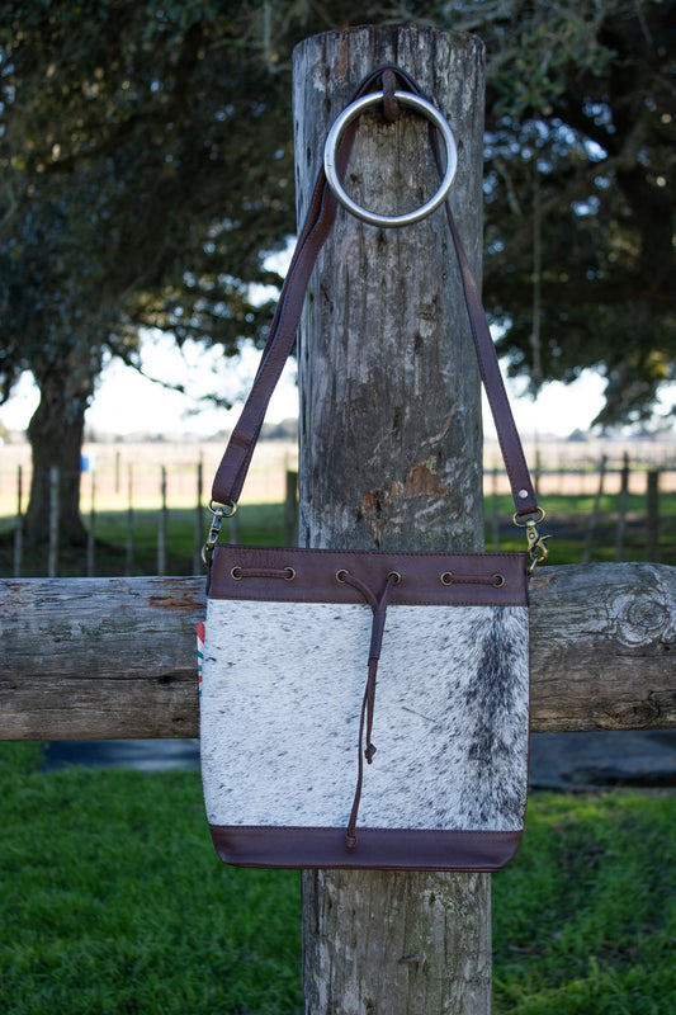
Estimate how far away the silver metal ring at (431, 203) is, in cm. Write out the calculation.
Endpoints: (397, 90), (397, 228)
True size: about 21.1 cm
Apparent size = 228 - 90 = 138 px
Focal length: about 860 px
Depth = focal length * true size / apparent size = 860 * 21.1 / 138 = 131.5 cm
